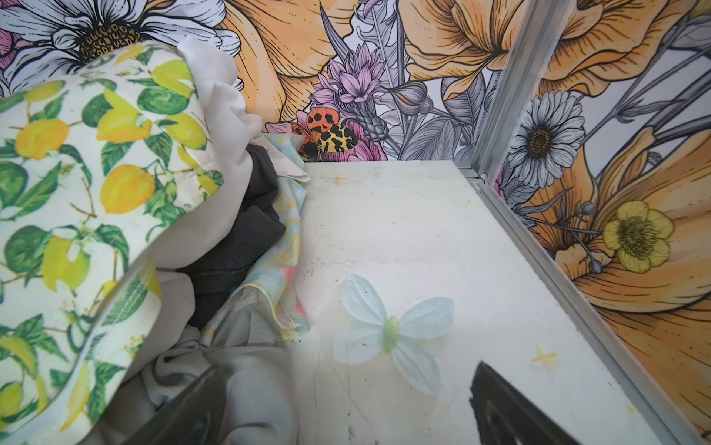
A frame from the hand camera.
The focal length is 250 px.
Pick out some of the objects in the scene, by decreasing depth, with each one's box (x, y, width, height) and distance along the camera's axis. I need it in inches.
1. black folded cloth: [178, 144, 107, 185], 8.6 in
2. light blue butterfly: [334, 274, 120, 122], 8.1 in
3. pastel patterned cloth: [200, 134, 108, 212], 7.3 in
4. gray cloth: [80, 305, 218, 140], 5.8 in
5. lemon print fabric: [0, 41, 223, 404], 4.6 in

